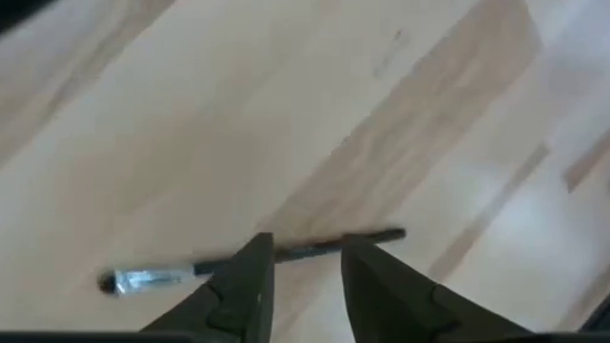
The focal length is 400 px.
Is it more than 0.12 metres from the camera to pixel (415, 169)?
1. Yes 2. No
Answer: 1.
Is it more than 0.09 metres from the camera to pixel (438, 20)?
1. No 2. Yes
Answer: 2.
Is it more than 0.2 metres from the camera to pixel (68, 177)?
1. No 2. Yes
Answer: 1.
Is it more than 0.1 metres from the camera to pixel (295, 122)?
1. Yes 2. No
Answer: 1.
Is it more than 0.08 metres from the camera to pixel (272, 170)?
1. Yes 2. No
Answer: 1.
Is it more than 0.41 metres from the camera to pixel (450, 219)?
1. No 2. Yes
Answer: 1.
